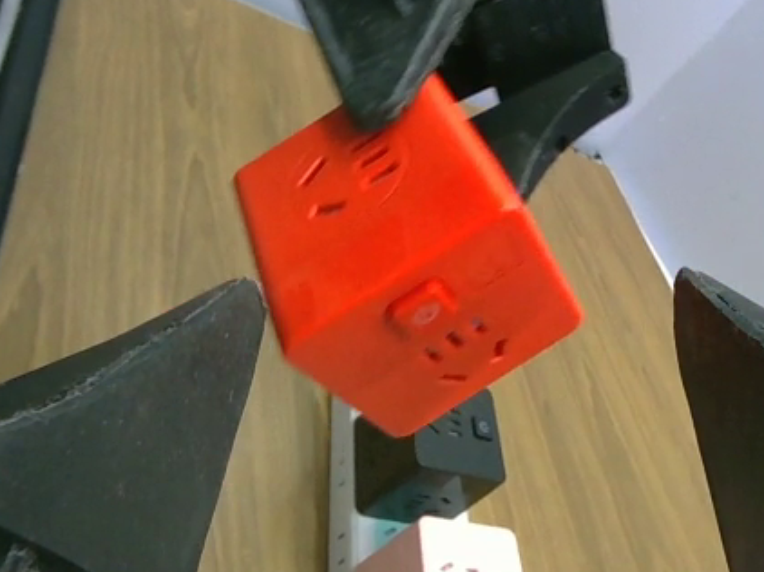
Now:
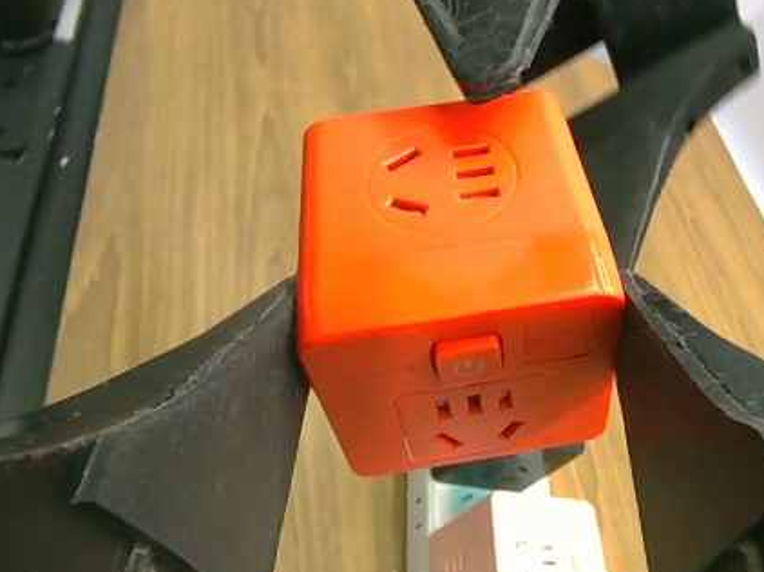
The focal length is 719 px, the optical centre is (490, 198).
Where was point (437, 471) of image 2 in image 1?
[361, 503]
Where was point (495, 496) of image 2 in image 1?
[422, 522]
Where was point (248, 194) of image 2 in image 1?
[175, 232]
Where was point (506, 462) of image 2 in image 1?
[430, 492]
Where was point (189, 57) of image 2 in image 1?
[118, 96]
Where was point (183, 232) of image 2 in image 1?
[108, 266]
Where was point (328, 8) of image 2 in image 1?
[258, 58]
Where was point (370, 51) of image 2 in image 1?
[298, 102]
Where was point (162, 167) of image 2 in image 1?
[87, 201]
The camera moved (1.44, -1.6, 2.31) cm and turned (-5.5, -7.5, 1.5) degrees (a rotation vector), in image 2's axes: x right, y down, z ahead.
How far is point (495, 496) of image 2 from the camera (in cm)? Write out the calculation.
Match in image 1: (422, 522)
Lens distortion: small
With the camera's turn undone = (422, 522) rotated by (5.5, 7.5, -1.5) degrees = (524, 442)
Parallax in y = 442 - 496 = -54 px
Pixels from centre = 442 - 198 = 244 px
Depth = (focal length * move down - pixels from centre * move ahead) / parallax = (719 * (-1.6) - 244 * 2.31) / (-54) = (-1150.4 - 563.64) / (-54) = -1714.04 / (-54) = 31.7 cm
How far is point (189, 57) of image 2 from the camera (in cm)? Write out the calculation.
Match in image 1: (118, 96)
Lens distortion: small
With the camera's turn undone = (118, 96) rotated by (5.5, 7.5, -1.5) degrees = (222, 40)
Parallax in x = 222 - 189 = 33 px
Pixels from centre = 222 - 490 = -268 px
Depth = (focal length * move right - pixels from centre * move ahead) / parallax = (719 * 1.44 - (-268) * 2.31) / 33 = (1035.36 - (-619.08)) / 33 = 1654.44 / 33 = 50.1 cm
